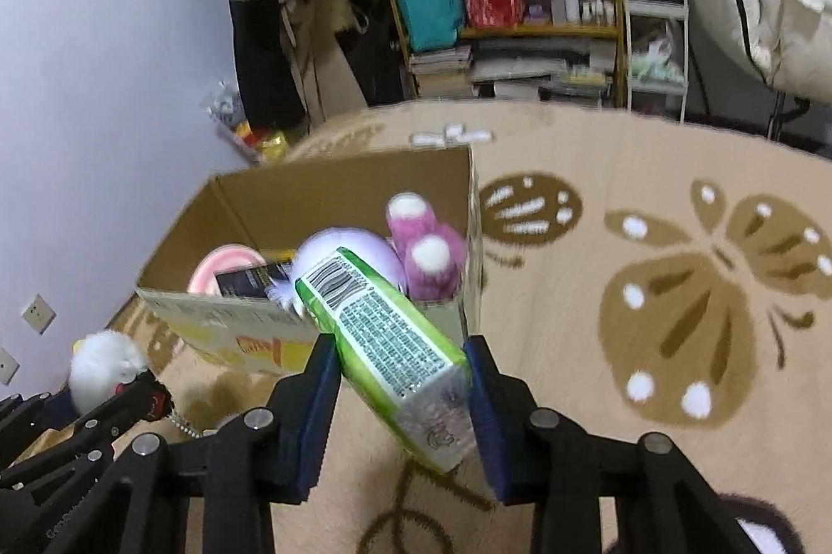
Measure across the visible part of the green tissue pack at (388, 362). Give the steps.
Actual size ≈ 2.8 cm
Endpoints: (357, 390), (433, 324)
Apparent size = √((433 − 357)² + (390 − 324)²) = 101 px
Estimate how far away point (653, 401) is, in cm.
21.1
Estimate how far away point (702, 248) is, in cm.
28.4
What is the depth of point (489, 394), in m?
0.083
